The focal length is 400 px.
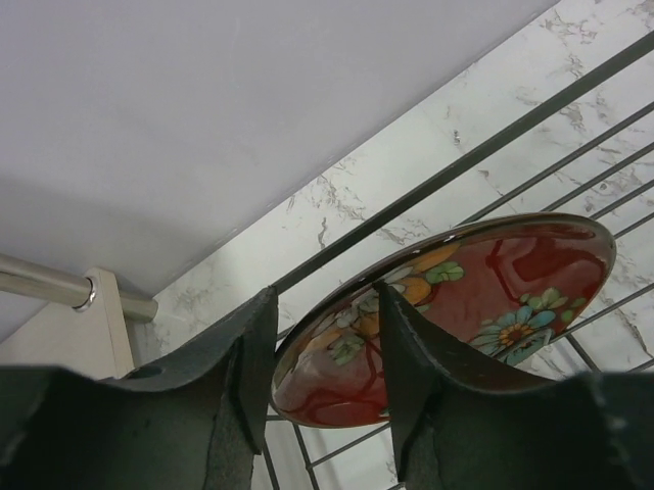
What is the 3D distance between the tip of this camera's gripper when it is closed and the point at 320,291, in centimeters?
16.2

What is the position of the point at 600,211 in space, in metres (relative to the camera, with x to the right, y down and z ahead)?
(0.164, -0.021, 0.244)

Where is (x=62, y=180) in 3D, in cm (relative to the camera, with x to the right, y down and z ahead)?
(-18.1, -4.4, 26.5)

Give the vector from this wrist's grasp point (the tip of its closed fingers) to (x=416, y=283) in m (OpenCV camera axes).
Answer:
(0.033, -0.005, 0.003)

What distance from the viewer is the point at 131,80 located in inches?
9.18

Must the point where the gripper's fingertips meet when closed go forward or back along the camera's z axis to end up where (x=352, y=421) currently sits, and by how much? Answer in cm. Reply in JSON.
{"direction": "forward", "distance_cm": 5.2}

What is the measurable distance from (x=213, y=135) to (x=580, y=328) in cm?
26.6

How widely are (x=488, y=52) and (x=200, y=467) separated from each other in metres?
0.356

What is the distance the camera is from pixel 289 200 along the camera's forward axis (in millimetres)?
356

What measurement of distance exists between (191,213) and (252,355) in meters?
0.257

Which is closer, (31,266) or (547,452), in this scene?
(547,452)

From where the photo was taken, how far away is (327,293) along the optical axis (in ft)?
1.006

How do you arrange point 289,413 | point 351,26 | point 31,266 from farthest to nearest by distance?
point 31,266
point 351,26
point 289,413

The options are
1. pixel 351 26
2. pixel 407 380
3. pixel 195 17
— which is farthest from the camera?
pixel 351 26

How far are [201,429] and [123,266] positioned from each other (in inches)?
12.98

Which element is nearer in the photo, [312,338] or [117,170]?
[312,338]

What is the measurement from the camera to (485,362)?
0.259 feet

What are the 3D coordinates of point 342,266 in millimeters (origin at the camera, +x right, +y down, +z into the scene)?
(7, 16, 309)

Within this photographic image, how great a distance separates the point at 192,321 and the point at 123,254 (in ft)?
0.268

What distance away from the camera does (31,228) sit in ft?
0.928

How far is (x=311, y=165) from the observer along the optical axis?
34.5cm

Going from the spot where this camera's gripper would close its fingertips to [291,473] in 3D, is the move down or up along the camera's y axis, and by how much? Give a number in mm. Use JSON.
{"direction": "down", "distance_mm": 134}

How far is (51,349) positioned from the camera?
0.325 metres

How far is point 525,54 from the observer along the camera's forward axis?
0.305 meters

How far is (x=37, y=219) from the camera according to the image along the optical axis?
0.918 feet

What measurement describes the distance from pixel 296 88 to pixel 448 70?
130 millimetres
